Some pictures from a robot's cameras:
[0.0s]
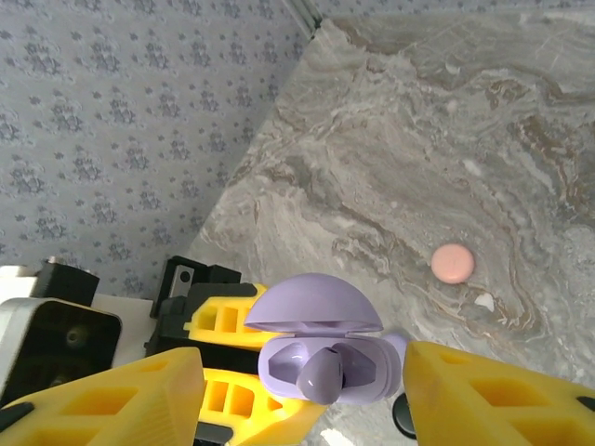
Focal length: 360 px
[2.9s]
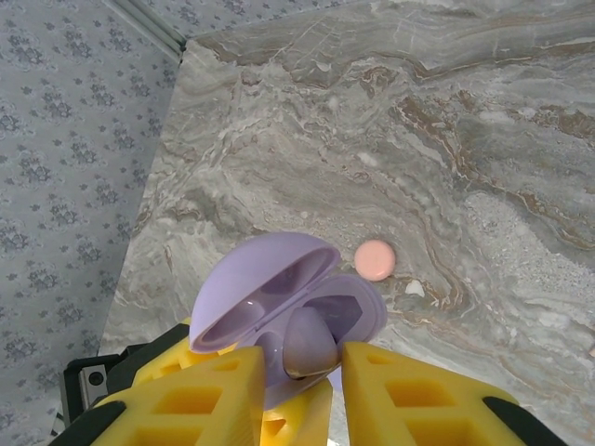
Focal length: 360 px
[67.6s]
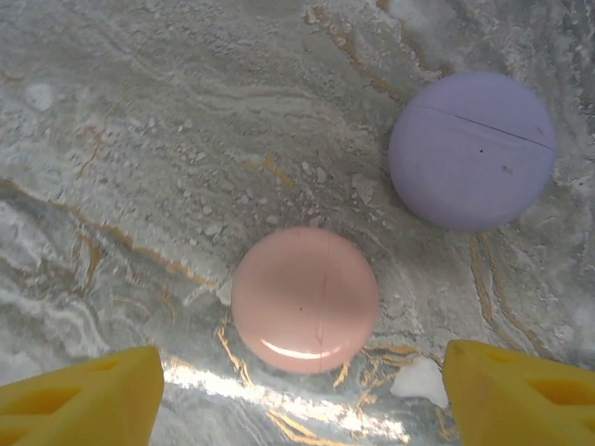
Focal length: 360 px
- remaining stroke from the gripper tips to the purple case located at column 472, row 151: 3.7 cm
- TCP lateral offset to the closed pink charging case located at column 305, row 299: right by 0.1 cm
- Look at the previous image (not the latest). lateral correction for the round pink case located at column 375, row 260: right
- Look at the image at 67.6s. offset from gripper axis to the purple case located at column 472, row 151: right by 5.1 cm, up by 4.5 cm
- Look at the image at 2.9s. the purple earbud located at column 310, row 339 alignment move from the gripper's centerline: right by 0.2 cm, up by 0.6 cm
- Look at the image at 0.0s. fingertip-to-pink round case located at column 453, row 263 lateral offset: right by 18.6 cm
